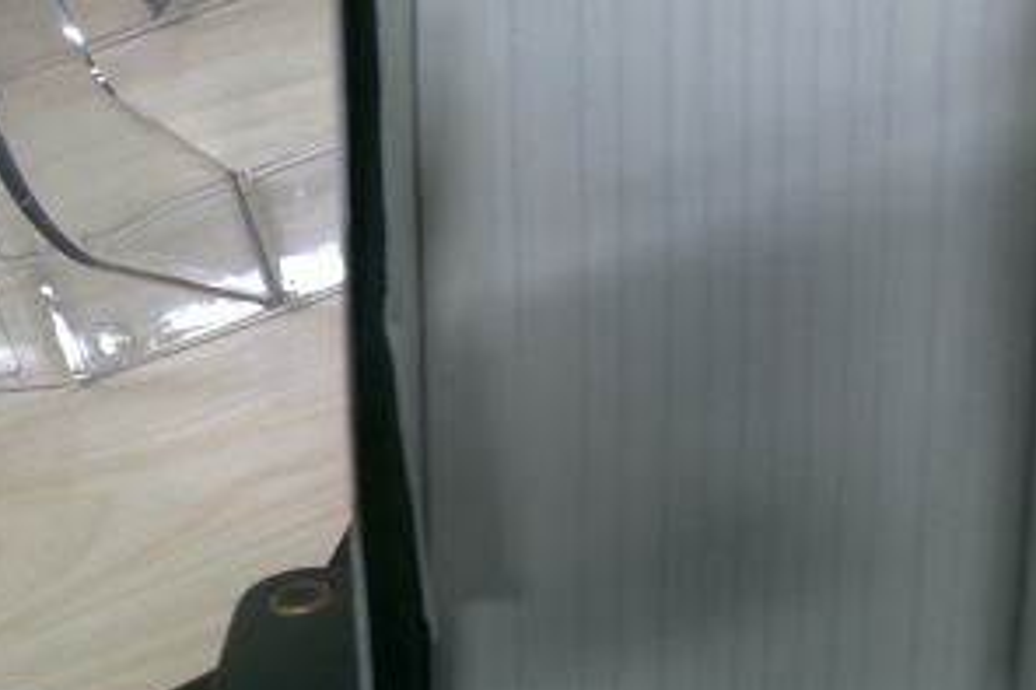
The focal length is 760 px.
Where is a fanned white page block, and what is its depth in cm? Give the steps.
Position in the image: (719, 271)
Opposite edges: (407, 420), (1030, 420)
Size in pixels = 1030 - 407 = 623 px
Actual size ≈ 4.7 cm
Distance = focal length * actual size / size in pixels = 760 * 4.7 / 623 = 5.7 cm
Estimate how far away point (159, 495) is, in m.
0.262
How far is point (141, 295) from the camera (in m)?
0.254
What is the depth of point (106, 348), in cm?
25.5
